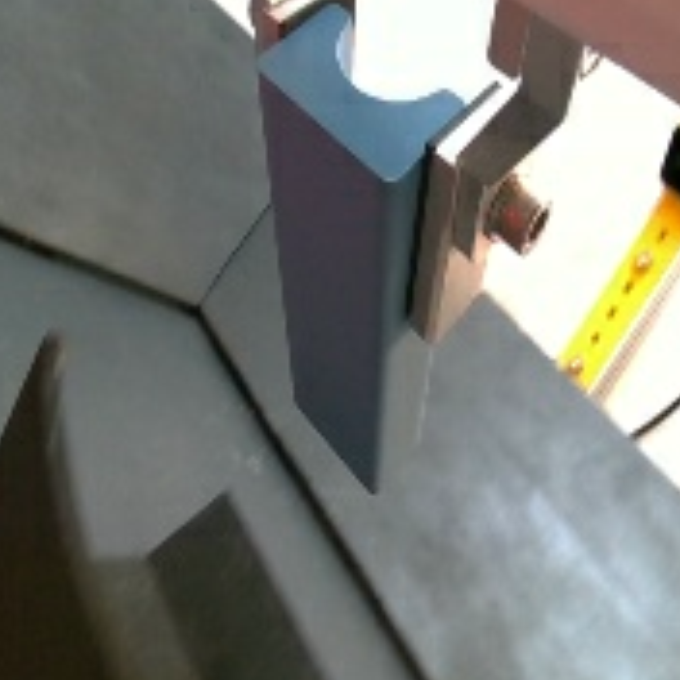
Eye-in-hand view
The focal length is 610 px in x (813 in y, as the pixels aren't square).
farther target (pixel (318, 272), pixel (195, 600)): Pixel (195, 600).
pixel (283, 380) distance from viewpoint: 0.44 m.
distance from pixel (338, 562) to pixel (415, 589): 0.05 m.
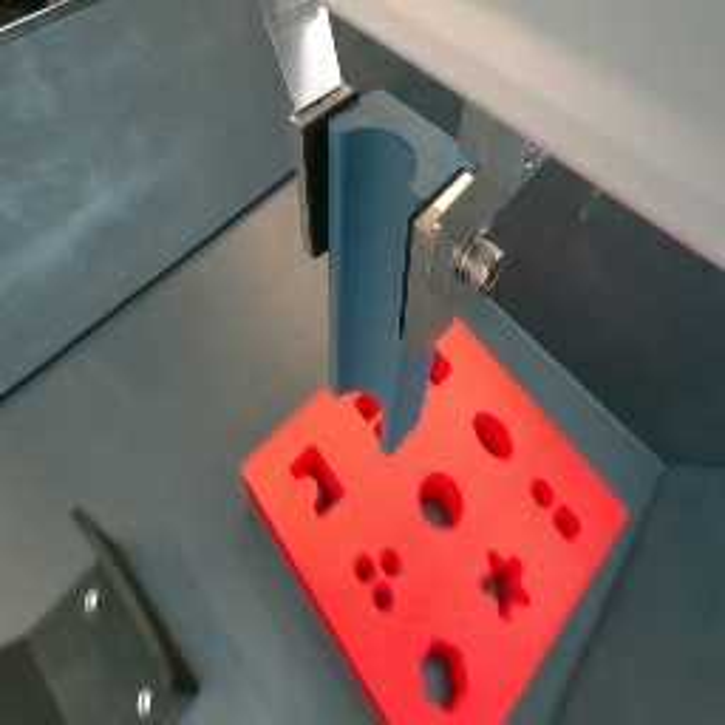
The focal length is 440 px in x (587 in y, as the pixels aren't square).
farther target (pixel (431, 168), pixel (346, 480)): Pixel (346, 480).
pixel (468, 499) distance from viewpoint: 0.36 m.
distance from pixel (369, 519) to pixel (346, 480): 0.03 m.
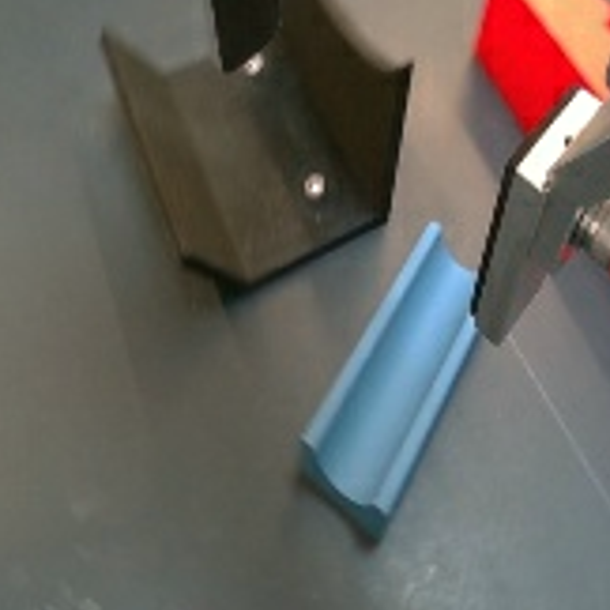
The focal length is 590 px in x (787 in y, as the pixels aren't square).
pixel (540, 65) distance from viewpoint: 0.30 m.
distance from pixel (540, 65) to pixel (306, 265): 0.15 m.
